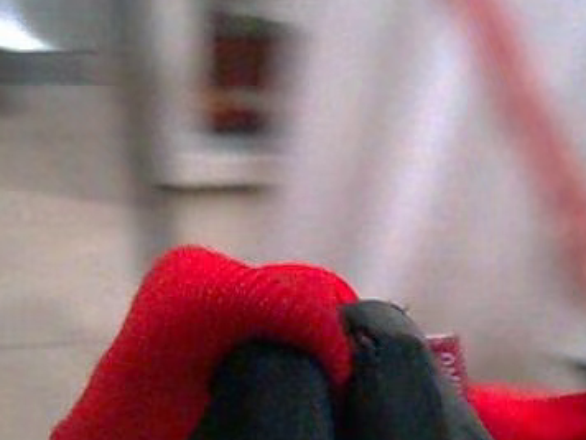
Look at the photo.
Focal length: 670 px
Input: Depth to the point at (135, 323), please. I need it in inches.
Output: 3.1 inches
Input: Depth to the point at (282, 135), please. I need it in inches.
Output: 33.0 inches
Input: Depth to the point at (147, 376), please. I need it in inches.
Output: 3.2 inches
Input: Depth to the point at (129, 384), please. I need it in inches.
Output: 3.2 inches
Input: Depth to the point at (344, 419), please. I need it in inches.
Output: 2.8 inches
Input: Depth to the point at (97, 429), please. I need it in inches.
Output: 3.5 inches
